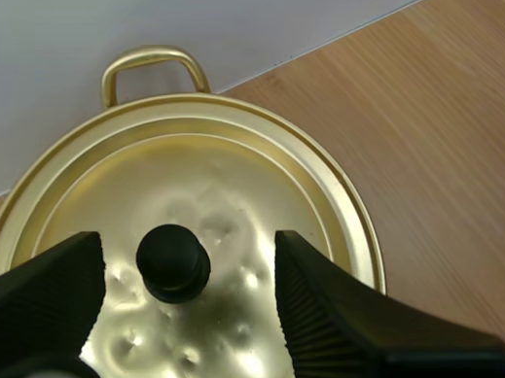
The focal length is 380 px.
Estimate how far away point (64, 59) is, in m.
0.185
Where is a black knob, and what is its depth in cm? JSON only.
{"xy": [172, 261], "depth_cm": 13.7}
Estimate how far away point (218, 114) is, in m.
0.190
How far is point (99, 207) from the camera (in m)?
0.176
